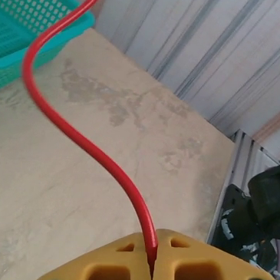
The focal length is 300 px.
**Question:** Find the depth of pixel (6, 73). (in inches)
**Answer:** 16.4 inches

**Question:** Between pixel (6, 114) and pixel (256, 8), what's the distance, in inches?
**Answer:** 20.7 inches

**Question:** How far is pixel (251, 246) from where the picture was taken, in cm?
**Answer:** 50.0 centimetres

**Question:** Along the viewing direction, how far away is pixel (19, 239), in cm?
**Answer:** 34.5 centimetres

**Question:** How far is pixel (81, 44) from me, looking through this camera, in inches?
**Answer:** 25.2 inches

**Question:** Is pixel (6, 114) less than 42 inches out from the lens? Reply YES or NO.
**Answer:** YES

